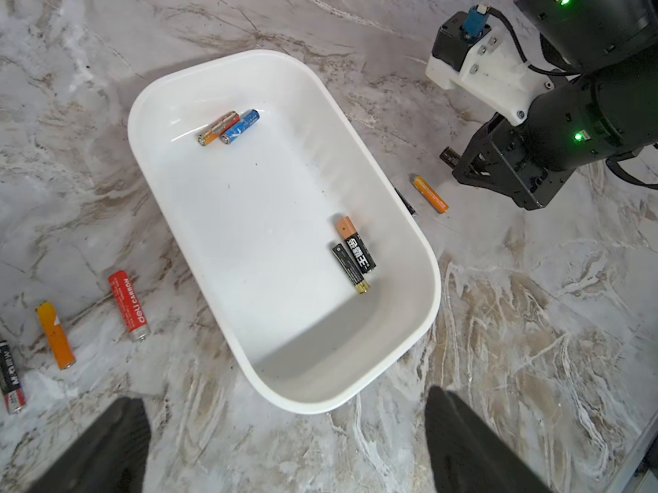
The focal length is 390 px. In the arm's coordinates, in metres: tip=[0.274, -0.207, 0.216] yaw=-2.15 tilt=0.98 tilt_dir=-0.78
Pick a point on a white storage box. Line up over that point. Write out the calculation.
White storage box: at (254, 199)
Spot straight below the gripper: (204, 411)
Gap right in the image: about 0.028 m
Gap up in the image: about 0.153 m
Image right, in the arm's axes = (cos(yaw), sin(yaw)) = (cos(-2.15), sin(-2.15)) = (-0.547, -0.837)
Image up, in the arm's axes = (-sin(yaw), cos(yaw)) = (0.837, -0.547)
Move = gap right * image right + gap up * image up = 0.028 * (-0.547, -0.837) + 0.153 * (0.837, -0.547) = (0.113, -0.107) m
Goal = tip + move = (0.274, -0.207) + (0.113, -0.107) = (0.387, -0.314) m
Distance to move = sqrt(0.113^2 + (-0.107)^2) = 0.156 m
Lined up already (within 0.02 m)? 0.156 >= 0.02, so no
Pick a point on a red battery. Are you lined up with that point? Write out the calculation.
Red battery: at (118, 281)
Spot straight below the gripper: (204, 411)
Gap right in the image: about -0.069 m
Gap up in the image: about 0.076 m
Image right, in the arm's axes = (cos(yaw), sin(yaw)) = (cos(-2.15), sin(-2.15)) = (-0.547, -0.837)
Image up, in the arm's axes = (-sin(yaw), cos(yaw)) = (0.837, -0.547)
Move = gap right * image right + gap up * image up = -0.069 * (-0.547, -0.837) + 0.076 * (0.837, -0.547) = (0.101, 0.016) m
Goal = tip + move = (0.274, -0.207) + (0.101, 0.016) = (0.375, -0.191) m
Distance to move = sqrt(0.101^2 + 0.016^2) = 0.102 m
Lined up (within 0.02 m)? 0.102 >= 0.02, so no
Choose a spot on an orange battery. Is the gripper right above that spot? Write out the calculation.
Orange battery: at (49, 319)
Spot straight below the gripper: (204, 411)
Gap right in the image: about -0.108 m
Gap up in the image: about 0.051 m
Image right, in the arm's axes = (cos(yaw), sin(yaw)) = (cos(-2.15), sin(-2.15)) = (-0.547, -0.837)
Image up, in the arm's axes = (-sin(yaw), cos(yaw)) = (0.837, -0.547)
Move = gap right * image right + gap up * image up = -0.108 * (-0.547, -0.837) + 0.051 * (0.837, -0.547) = (0.102, 0.062) m
Goal = tip + move = (0.274, -0.207) + (0.102, 0.062) = (0.376, -0.145) m
Distance to move = sqrt(0.102^2 + 0.062^2) = 0.119 m
Lined up (within 0.02 m)? 0.119 >= 0.02, so no
